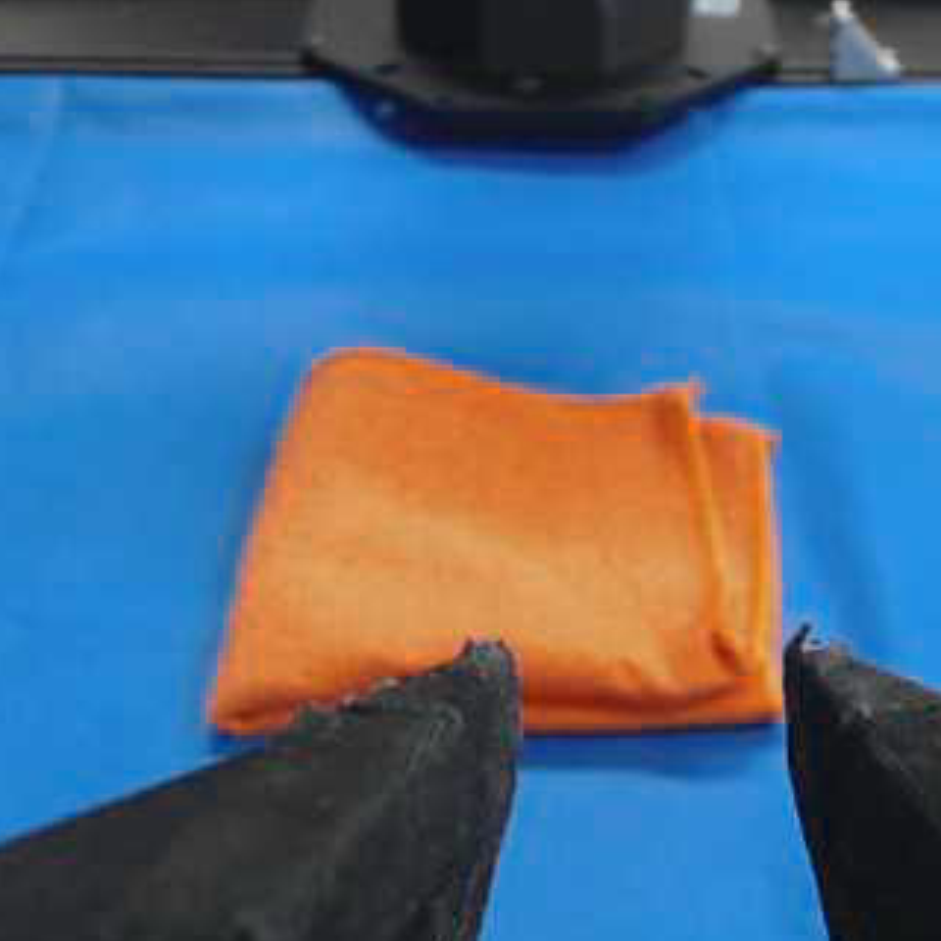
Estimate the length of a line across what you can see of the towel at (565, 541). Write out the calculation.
True size ≈ 15.4 cm
Edge pixels: (245, 541), (777, 541)
Size in the image = 777 - 245 = 532 px
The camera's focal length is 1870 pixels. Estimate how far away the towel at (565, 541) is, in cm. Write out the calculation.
Distance from the camera = focal length × true size / size in the image = 1870 × 15.4 / 532 = 54.1 cm
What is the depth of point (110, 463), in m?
0.594
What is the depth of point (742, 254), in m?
0.711
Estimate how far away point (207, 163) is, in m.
0.760
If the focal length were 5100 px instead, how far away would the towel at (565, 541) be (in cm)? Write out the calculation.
Distance from the camera = focal length × true size / size in the image = 5100 × 15.4 / 532 = 147.6 cm
